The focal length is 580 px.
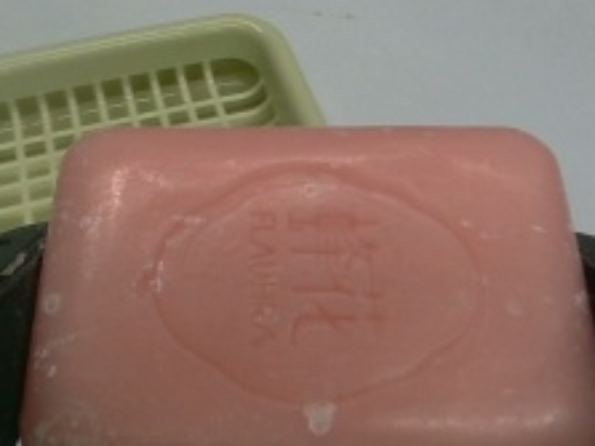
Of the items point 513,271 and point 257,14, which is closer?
point 513,271

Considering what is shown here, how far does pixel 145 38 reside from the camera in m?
0.192

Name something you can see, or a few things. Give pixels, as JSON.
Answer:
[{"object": "pale yellow soap dish", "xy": [113, 116]}]

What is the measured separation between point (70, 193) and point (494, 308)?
0.060 meters

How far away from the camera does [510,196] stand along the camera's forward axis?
0.084 m

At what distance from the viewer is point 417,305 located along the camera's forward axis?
77mm

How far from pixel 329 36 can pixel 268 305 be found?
0.635 feet

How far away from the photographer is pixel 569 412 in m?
0.074

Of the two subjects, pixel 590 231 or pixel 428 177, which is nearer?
pixel 428 177

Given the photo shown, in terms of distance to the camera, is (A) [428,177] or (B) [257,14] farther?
(B) [257,14]

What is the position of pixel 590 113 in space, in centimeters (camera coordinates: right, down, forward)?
(11.3, -4.3, 23.7)

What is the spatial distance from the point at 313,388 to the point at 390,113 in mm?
170

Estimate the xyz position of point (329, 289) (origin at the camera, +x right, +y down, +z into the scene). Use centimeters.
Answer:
(0.4, 0.9, 7.7)

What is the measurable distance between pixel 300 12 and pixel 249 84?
0.214ft

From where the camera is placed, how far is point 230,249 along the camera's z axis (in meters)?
0.078

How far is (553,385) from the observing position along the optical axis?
7.5 cm

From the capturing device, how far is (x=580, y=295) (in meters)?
0.082

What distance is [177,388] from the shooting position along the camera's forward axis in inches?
2.80
